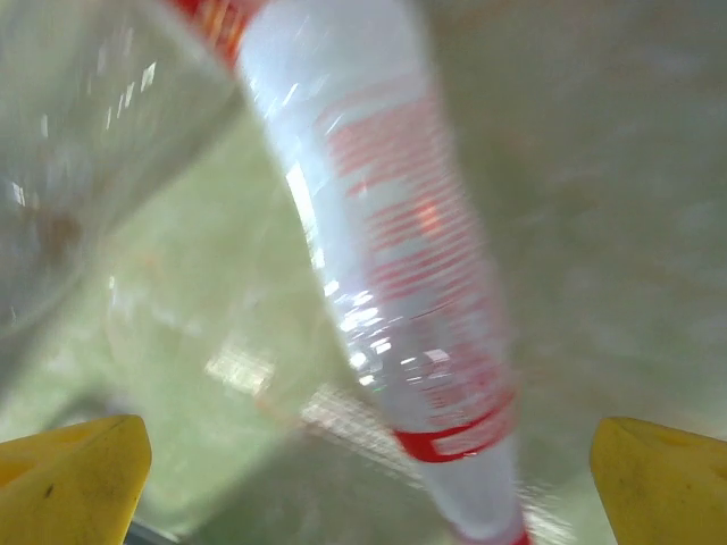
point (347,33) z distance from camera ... 119 mm
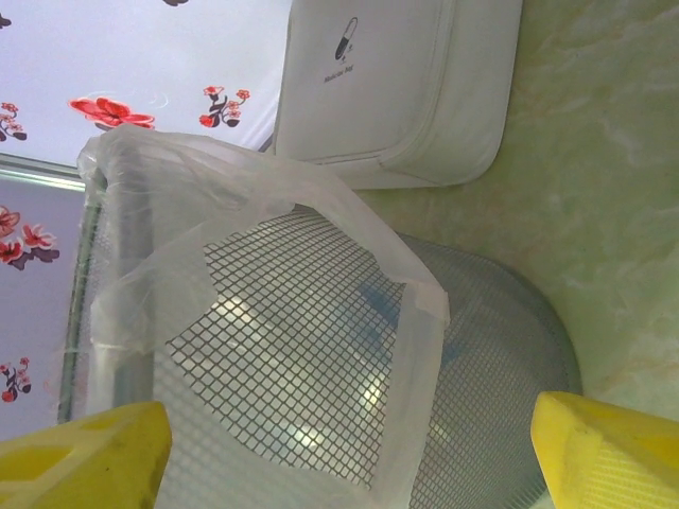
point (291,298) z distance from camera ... 145 mm
